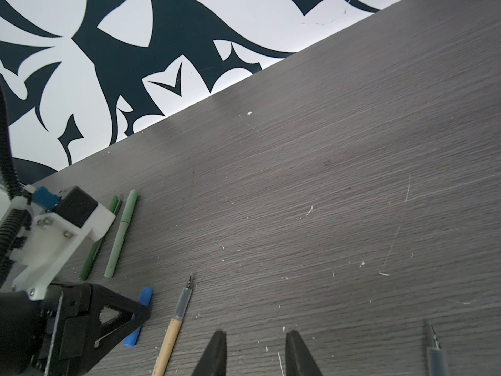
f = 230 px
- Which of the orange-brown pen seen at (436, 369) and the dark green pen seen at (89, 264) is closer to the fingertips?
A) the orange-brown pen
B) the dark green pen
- A) the orange-brown pen
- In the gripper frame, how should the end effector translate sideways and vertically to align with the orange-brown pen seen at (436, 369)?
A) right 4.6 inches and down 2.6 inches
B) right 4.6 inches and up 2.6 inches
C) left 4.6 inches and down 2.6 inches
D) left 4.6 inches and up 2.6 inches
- A) right 4.6 inches and down 2.6 inches
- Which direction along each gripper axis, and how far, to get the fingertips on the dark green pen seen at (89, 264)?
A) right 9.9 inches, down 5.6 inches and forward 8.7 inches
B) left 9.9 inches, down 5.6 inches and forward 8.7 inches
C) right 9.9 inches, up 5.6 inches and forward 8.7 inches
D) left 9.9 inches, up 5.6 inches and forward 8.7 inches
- B) left 9.9 inches, down 5.6 inches and forward 8.7 inches
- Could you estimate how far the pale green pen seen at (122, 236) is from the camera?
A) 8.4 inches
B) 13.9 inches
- B) 13.9 inches
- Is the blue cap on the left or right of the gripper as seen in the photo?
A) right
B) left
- B) left
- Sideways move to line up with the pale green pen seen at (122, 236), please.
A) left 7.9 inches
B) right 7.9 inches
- A) left 7.9 inches
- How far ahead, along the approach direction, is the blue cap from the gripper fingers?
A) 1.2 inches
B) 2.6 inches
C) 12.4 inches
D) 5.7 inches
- D) 5.7 inches
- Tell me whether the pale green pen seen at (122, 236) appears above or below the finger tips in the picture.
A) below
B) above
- B) above
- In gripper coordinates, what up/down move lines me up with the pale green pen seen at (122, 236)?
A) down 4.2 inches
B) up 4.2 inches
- A) down 4.2 inches
